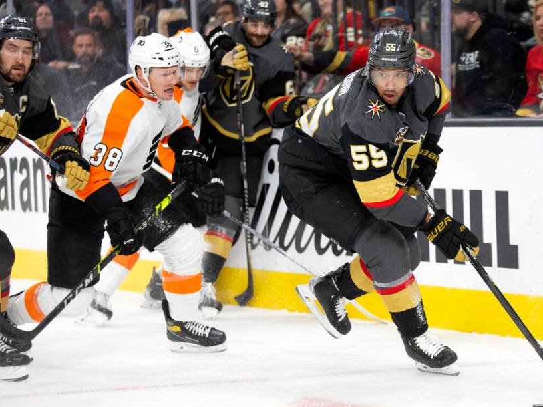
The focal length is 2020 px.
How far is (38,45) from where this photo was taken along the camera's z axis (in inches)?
301

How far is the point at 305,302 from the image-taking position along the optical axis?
8.16 meters

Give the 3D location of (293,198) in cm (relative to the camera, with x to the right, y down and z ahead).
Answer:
(8, -2, 760)

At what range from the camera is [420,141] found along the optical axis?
7.22 meters

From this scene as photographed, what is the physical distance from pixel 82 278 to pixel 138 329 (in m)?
1.54

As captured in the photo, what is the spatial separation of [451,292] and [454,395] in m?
2.08

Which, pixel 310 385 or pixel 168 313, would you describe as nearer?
pixel 310 385

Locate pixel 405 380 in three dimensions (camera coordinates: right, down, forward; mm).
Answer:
(470, 621, 7083)

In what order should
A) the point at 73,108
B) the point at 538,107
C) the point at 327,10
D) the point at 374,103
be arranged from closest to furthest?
1. the point at 374,103
2. the point at 538,107
3. the point at 327,10
4. the point at 73,108

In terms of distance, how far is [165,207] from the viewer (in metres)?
7.91

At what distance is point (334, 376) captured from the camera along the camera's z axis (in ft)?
23.9

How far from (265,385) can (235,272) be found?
3458 mm

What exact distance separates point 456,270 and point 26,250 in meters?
4.47

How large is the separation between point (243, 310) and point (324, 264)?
64 centimetres

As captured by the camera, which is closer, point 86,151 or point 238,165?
point 86,151

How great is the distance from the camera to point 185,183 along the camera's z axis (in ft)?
26.7

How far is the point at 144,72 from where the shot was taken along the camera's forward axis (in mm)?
7569

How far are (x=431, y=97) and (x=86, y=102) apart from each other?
5.04 meters

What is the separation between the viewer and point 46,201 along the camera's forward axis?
1215 cm

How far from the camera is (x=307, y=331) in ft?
29.5

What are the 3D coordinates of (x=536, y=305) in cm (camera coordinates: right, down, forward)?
(106, 41, 811)

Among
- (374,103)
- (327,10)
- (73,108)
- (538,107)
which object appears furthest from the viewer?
(73,108)

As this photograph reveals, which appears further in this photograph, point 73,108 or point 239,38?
point 73,108
